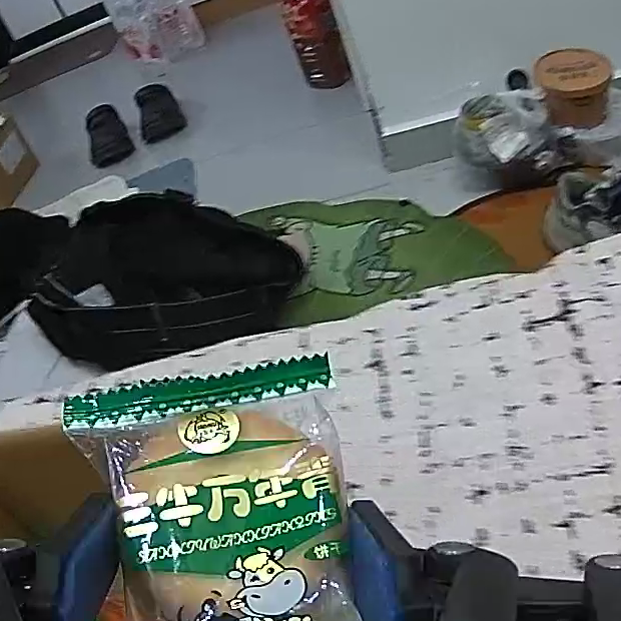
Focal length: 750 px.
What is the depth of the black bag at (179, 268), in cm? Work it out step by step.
True size ≈ 39.0 cm
Endpoints: (29, 307), (281, 242)
Apparent size = √((281 − 29)² + (307 − 242)²) = 260 px
Depth = focal length × true size ÷ apparent size = 750 × 39.0 ÷ 260 = 112.5 cm
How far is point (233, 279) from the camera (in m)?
1.083
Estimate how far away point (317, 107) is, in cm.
163.1
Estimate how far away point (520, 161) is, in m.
1.109
